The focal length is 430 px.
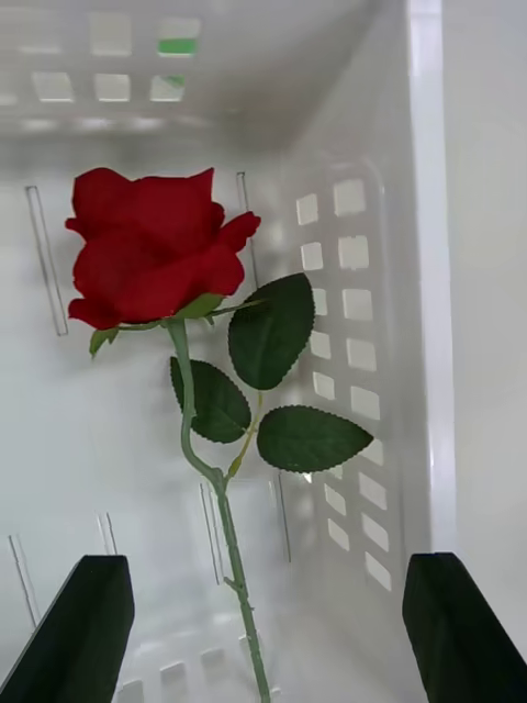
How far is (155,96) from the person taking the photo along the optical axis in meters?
0.195

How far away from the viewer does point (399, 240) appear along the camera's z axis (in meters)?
0.178

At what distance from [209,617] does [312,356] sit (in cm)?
18.7

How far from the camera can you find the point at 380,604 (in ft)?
0.824

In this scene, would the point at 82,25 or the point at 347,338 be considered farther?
the point at 347,338

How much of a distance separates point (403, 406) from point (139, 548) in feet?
0.588

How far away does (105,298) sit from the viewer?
17.7cm

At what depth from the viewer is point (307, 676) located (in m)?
0.254

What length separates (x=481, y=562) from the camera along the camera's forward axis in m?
0.367

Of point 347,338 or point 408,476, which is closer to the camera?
point 408,476

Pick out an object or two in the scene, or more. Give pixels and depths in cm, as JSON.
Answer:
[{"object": "red flower", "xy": [148, 258], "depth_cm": 17.1}]

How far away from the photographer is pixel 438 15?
0.154m

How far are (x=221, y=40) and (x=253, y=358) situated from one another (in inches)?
5.43

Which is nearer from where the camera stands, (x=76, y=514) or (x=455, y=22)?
(x=76, y=514)

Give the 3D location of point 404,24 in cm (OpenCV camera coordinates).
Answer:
(5.2, -11.6, 15.0)

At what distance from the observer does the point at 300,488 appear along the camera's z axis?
0.959ft

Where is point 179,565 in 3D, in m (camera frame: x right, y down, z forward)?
(-0.050, 0.134, 0.272)

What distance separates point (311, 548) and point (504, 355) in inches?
8.26
